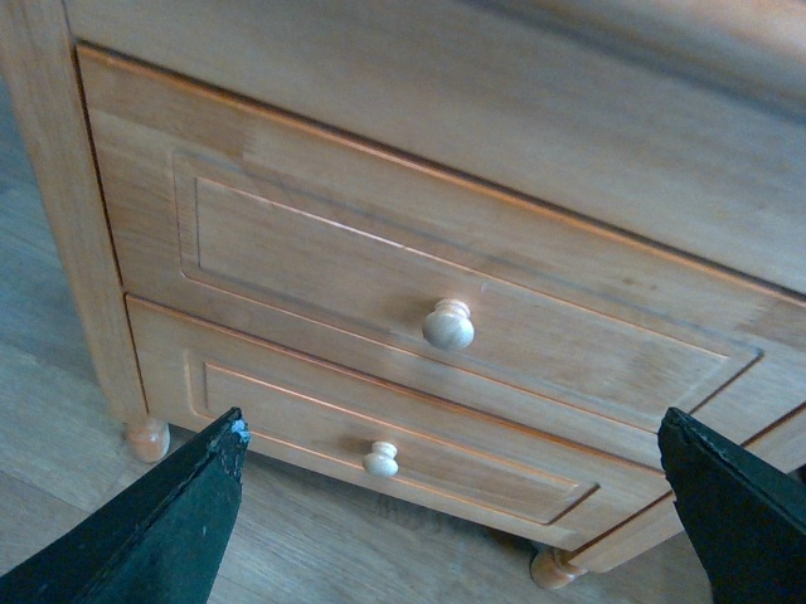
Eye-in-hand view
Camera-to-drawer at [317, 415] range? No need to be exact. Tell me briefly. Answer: About 349 millimetres from the camera.
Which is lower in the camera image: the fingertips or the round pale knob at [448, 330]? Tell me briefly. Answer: In the camera image, the fingertips appear lower than the round pale knob at [448, 330].
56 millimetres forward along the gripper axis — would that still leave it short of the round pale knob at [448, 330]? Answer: Yes
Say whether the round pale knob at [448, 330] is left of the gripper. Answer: No
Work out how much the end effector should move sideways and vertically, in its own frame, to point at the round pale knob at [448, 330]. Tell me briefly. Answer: Go 13 millimetres to the right and 58 millimetres down.
